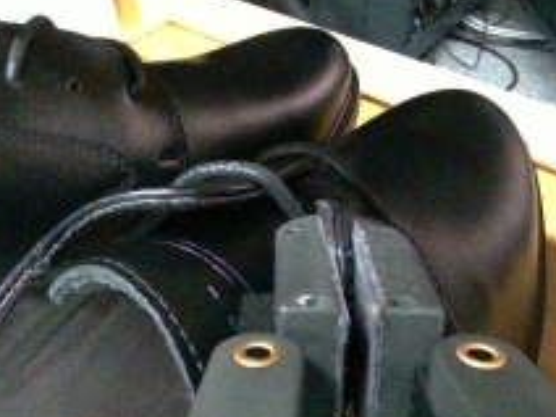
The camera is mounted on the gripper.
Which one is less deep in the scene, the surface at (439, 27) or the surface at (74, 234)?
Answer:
The surface at (74, 234).
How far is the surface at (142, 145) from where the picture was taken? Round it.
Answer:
16 cm.
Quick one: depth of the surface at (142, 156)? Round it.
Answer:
16 cm.
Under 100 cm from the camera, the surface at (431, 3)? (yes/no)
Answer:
No.
